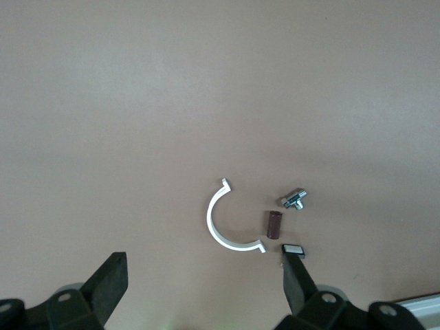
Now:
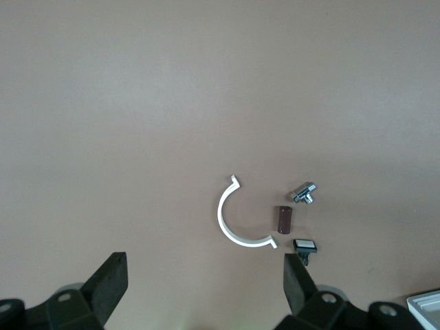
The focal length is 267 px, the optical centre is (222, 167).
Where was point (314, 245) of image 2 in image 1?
[302, 251]
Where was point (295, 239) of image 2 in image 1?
[283, 244]
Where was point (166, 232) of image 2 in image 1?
[154, 232]
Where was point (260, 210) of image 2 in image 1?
[250, 214]
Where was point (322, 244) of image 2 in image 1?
[310, 250]
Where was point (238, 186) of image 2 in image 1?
[228, 190]
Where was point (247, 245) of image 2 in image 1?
[235, 249]
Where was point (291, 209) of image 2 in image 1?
[280, 214]
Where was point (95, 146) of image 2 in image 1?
[83, 143]
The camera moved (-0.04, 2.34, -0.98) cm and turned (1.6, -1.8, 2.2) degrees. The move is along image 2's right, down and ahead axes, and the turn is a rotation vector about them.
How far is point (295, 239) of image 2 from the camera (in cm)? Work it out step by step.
Match in image 1: (283, 244)
Lens distortion: small
Without the rotation = (283, 244) rotated by (-1.6, 1.8, -2.2) degrees = (296, 250)
Parallax in y = 250 - 239 = 11 px
Pixels from centre = 250 - 167 = 83 px
Depth = (focal length · move down - pixels from centre · move ahead) / parallax = (267 · 2.34 - 83 · (-0.98)) / 11 = (624.78 - (-81.34)) / 11 = 706.12 / 11 = 64.2 cm
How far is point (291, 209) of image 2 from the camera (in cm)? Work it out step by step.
Match in image 1: (280, 214)
Lens distortion: small
Without the rotation = (280, 214) rotated by (-1.6, 1.8, -2.2) degrees = (291, 220)
Parallax in y = 220 - 209 = 11 px
Pixels from centre = 220 - 167 = 53 px
Depth = (focal length · move down - pixels from centre · move ahead) / parallax = (267 · 2.34 - 53 · (-0.98)) / 11 = (624.78 - (-51.94)) / 11 = 676.72 / 11 = 61.5 cm
